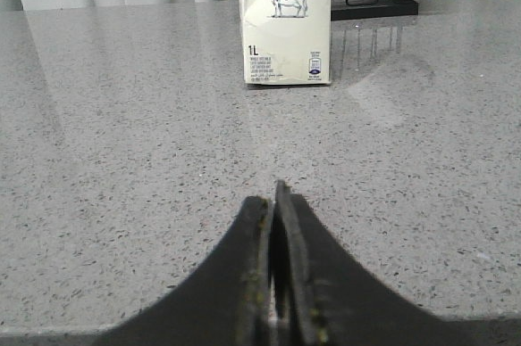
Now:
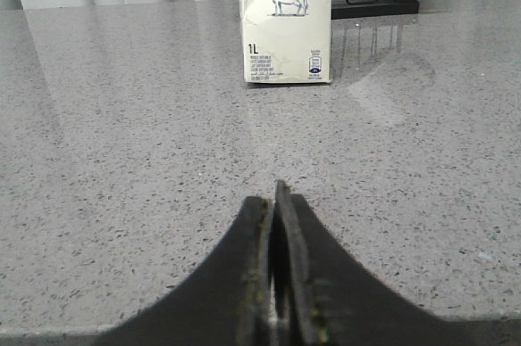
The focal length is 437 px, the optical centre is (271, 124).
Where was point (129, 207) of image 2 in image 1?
[129, 207]
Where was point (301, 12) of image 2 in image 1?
[301, 13]
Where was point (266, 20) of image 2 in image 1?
[266, 22]
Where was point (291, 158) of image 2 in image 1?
[291, 159]
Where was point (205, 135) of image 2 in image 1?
[206, 136]
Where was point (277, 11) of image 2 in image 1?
[277, 12]
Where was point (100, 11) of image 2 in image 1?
[100, 12]
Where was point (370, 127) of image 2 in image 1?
[369, 128]
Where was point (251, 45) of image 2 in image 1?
[251, 46]
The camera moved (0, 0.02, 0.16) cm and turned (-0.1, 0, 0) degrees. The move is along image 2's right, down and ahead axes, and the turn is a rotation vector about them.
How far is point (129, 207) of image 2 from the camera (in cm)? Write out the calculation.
Same point in image 1: (129, 207)
Lens distortion: small
Without the rotation = (129, 207) rotated by (0.1, 0, 0) degrees = (129, 206)
Disparity in y = 206 - 207 = -1 px, too small to triangulate
Depth ≈ 24.4 cm
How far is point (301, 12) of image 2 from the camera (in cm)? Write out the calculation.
Same point in image 1: (301, 13)
Lens distortion: small
Without the rotation = (301, 13) rotated by (0.1, 0, 0) degrees = (301, 12)
Disparity in x = 301 - 301 = 0 px, too small to triangulate
Depth ≈ 35.2 cm
